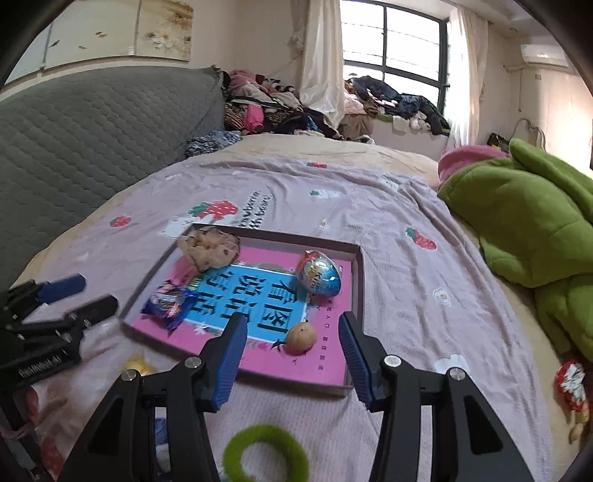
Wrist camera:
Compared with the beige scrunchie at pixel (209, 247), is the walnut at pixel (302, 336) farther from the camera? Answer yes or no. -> no
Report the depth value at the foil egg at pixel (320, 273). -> 28.0 centimeters
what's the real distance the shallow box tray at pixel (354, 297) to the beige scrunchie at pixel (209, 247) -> 22.5 centimeters
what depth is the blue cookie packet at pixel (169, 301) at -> 25.9 centimeters
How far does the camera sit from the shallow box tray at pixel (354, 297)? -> 30.4 centimeters
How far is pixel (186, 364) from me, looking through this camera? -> 7.2 centimeters
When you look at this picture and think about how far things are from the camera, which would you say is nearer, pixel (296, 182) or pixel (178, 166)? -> pixel (296, 182)
